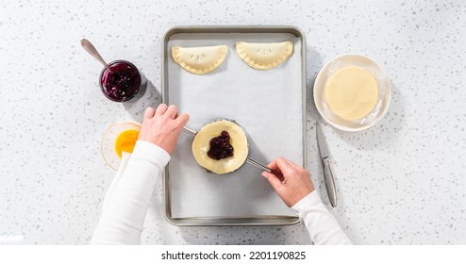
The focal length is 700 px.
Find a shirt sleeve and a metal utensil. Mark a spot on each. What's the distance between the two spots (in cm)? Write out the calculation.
Shirt sleeve: at (130, 196), depth ≈ 145.5 cm
Metal utensil: at (247, 159), depth ≈ 154.6 cm
Difference across the image ≈ 25.7 cm
Depth difference = 154.6 - 145.5 = 9.1 cm
Distance = sqrt(difference across the image^2 + depth difference^2) = sqrt(25.7^2 + 9.1^2) = 27.3 cm
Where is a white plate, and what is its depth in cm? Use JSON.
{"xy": [381, 92], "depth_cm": 159.9}
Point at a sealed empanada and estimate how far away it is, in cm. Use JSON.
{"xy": [199, 57], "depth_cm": 156.9}
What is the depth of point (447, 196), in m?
1.624
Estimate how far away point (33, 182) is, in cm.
160.8
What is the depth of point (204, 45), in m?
1.585
